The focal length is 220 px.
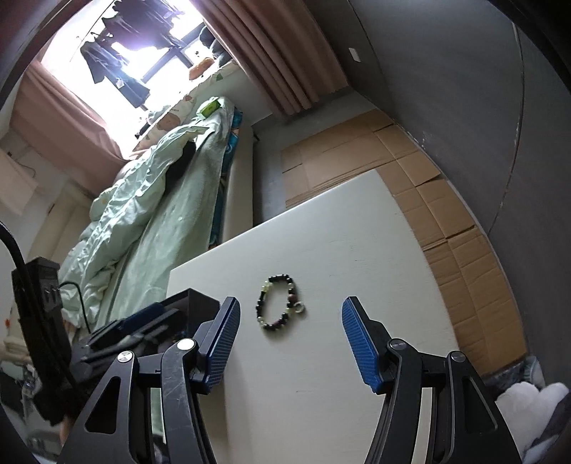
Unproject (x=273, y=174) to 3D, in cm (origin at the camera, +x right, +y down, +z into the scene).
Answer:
(-8.5, -40.5, 119.4)

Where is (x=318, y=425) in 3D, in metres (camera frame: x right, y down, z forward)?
(0.029, 0.175, 0.160)

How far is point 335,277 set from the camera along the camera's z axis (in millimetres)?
235

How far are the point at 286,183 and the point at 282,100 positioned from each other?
696 millimetres

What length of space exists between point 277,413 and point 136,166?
4.572 feet

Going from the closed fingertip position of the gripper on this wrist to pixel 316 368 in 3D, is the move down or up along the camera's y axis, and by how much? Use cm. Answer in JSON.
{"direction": "down", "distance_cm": 8.6}

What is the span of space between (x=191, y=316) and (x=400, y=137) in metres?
1.07

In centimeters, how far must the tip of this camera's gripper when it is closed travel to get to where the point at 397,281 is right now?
12.4

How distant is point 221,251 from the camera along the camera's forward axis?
14.26 inches

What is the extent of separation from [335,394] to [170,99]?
2.45 m

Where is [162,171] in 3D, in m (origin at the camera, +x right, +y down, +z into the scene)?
(-0.452, -0.265, 0.663)

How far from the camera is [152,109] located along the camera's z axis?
1592mm

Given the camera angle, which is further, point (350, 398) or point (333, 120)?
point (333, 120)

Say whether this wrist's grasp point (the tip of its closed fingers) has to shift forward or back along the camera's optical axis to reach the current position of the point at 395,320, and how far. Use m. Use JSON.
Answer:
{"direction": "forward", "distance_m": 0.049}

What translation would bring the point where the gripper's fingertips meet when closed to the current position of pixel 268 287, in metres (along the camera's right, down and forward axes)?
(-0.027, 0.016, 0.147)

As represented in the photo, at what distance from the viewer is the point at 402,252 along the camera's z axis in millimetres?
204

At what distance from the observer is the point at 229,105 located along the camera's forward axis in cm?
117.2

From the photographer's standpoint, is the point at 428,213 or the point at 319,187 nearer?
the point at 428,213

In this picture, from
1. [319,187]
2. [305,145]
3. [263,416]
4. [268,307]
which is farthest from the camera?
[305,145]

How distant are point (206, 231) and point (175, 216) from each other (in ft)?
0.33

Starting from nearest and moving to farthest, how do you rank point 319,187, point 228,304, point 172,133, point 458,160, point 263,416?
point 228,304 → point 263,416 → point 458,160 → point 172,133 → point 319,187

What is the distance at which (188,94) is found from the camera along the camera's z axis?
1.22 m

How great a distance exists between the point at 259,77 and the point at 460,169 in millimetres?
1286

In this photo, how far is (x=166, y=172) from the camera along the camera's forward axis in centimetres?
68.2

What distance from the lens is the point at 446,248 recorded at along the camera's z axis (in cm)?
55.0

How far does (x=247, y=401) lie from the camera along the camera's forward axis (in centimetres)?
20.9

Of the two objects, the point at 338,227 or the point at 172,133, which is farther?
the point at 172,133
